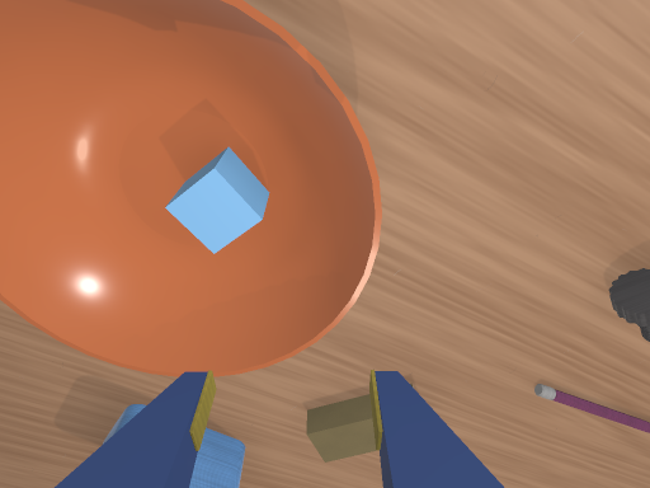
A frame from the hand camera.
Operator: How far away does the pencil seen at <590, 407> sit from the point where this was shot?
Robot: 31.3 centimetres.
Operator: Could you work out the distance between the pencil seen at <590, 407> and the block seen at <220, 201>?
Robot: 32.8 centimetres.
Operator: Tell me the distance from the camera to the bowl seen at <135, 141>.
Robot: 20.3 centimetres.
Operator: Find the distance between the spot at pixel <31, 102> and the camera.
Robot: 17.3 centimetres.
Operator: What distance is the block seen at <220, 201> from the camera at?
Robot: 18.5 centimetres.
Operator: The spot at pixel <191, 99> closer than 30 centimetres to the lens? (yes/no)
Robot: Yes.
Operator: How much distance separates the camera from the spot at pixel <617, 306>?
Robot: 24.3 centimetres.
